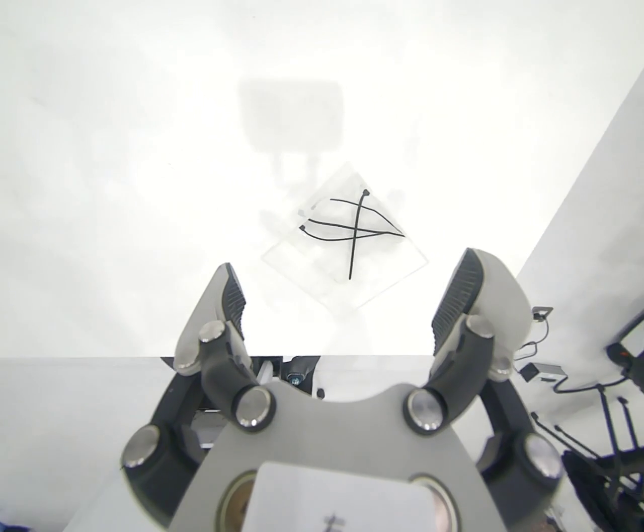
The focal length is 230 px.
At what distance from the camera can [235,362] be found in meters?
0.072

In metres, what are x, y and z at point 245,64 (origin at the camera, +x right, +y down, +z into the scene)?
(-0.059, -0.114, 0.139)

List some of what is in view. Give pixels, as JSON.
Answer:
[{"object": "clear sheet", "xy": [376, 272]}, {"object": "zip ties", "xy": [357, 231]}]

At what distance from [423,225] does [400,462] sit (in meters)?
0.181

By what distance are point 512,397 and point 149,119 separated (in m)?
0.241

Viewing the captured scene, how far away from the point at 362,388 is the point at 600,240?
1.573 m

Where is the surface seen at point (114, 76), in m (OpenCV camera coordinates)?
(-0.140, -0.106, 0.138)

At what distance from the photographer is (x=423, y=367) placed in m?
1.505

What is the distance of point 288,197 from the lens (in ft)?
0.603

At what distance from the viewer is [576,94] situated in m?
0.157

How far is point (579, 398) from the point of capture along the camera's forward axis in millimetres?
1844

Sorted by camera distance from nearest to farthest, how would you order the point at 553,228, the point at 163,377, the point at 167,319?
the point at 167,319
the point at 553,228
the point at 163,377

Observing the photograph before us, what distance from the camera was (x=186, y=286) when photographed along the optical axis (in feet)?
0.737

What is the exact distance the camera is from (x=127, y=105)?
14.6 centimetres

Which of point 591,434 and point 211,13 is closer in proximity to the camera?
point 211,13

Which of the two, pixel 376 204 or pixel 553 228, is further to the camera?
pixel 553 228

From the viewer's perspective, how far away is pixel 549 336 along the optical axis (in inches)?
55.30

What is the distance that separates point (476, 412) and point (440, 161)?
2441 millimetres
